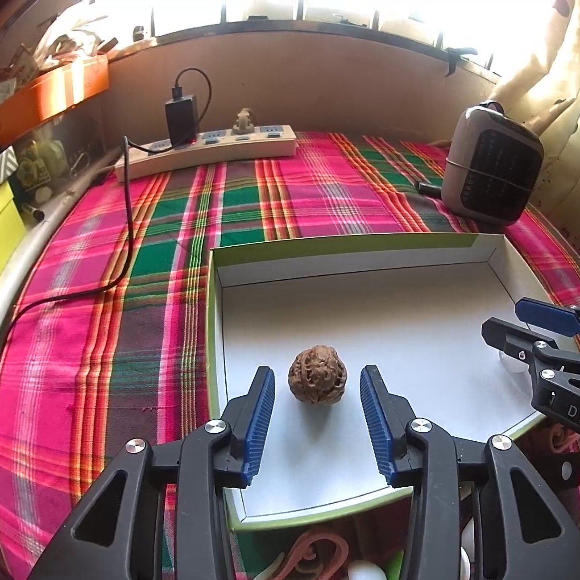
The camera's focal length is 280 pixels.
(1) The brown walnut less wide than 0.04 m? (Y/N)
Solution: Y
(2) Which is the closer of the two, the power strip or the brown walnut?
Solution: The brown walnut
